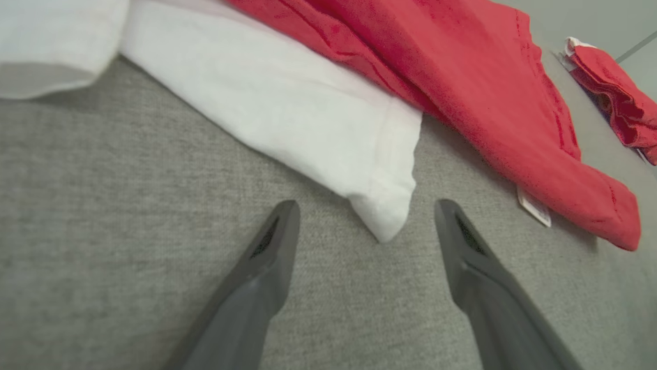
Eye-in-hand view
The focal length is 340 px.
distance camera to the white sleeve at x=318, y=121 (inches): 4.7
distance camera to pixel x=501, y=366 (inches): 2.4
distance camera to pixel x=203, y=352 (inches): 2.5
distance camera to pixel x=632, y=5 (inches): 28.0
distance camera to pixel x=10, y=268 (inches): 2.7
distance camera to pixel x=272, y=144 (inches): 4.2
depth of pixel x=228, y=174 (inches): 3.8
